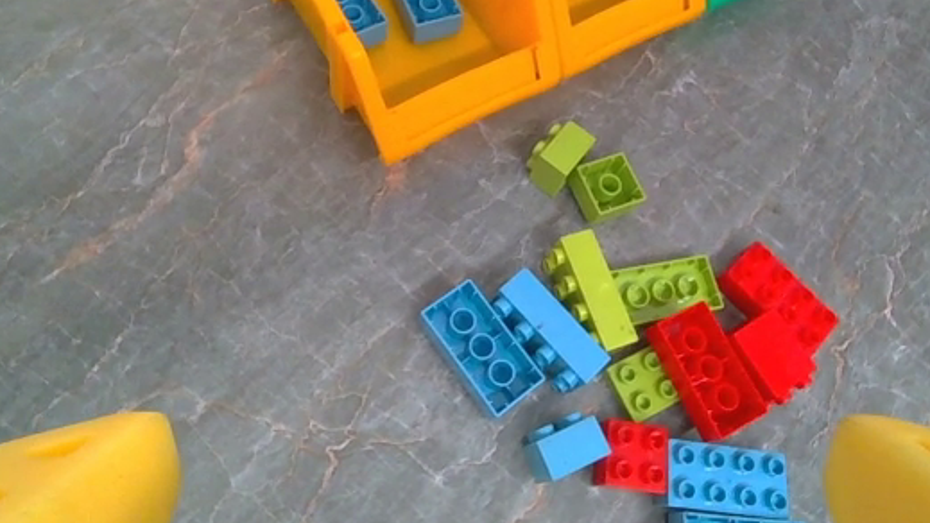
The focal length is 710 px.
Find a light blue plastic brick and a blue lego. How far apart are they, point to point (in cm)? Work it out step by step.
Light blue plastic brick: pixel (466, 328), depth ~ 36.4 cm
Blue lego: pixel (561, 448), depth ~ 33.0 cm
Difference across the image ~ 6.7 cm
Depth difference = 36.4 - 33.0 = 3.4 cm
Straight-line distance = sqrt(difference across the image**2 + depth difference**2) = sqrt(6.7**2 + 3.4**2) = 7.5 cm
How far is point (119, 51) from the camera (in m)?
0.409
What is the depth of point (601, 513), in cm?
35.1
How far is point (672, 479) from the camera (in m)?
0.346
